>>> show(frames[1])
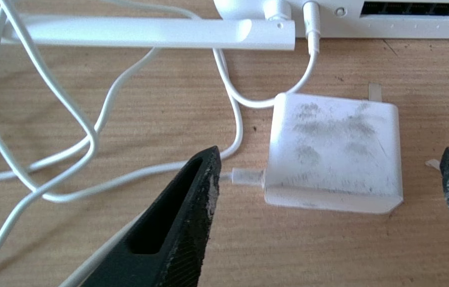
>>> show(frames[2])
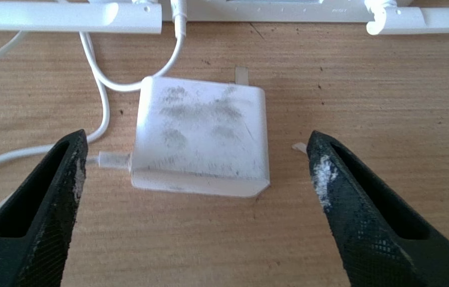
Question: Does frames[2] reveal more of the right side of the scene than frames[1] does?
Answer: Yes.

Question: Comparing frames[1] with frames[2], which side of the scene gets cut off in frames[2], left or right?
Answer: Left.

